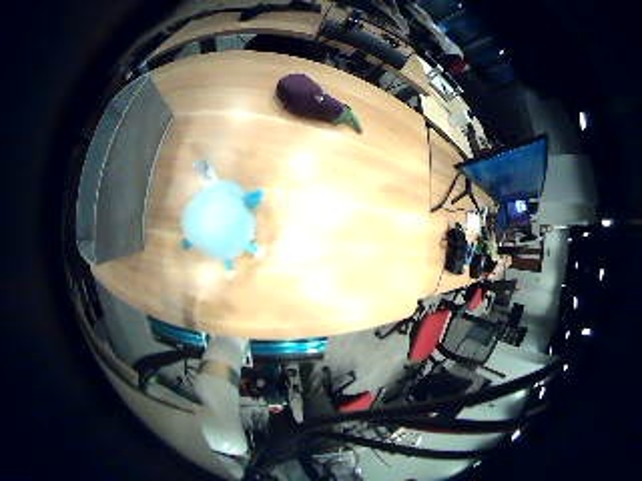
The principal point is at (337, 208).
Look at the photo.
Give the depth of the wooden table @ (342, 221) relative to the camera.
(1) 263.2 cm (2) 131.7 cm (3) 33.0 cm (4) 65.9 cm
3

Could you estimate how far the light blue plush toy @ (217, 213) is from the camera?
(1) 24.9 cm (2) 16.9 cm
2

Tell me how far into the scene the purple eggplant toy @ (311, 97) sits, measured from the camera.
(1) 49.6 cm (2) 24.4 cm (3) 100.7 cm (4) 12.0 cm
2

